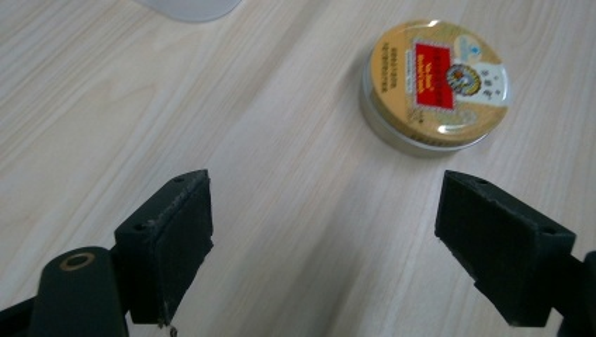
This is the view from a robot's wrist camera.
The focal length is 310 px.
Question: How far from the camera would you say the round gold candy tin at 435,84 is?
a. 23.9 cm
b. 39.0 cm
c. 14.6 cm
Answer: c. 14.6 cm

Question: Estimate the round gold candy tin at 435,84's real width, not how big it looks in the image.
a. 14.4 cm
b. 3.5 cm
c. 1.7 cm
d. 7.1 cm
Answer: d. 7.1 cm

